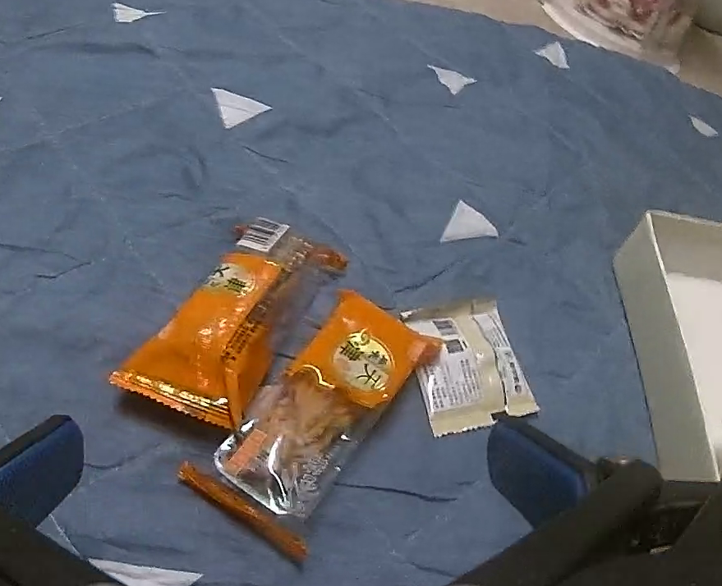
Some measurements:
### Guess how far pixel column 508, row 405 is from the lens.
Close to 31.7 cm.

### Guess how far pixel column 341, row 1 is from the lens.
Close to 51.1 cm.

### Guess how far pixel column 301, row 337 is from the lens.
Close to 30.7 cm.

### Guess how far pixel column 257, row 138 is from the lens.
Close to 38.0 cm.

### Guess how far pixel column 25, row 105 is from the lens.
Close to 33.2 cm.

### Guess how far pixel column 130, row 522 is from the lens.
Close to 22.3 cm.

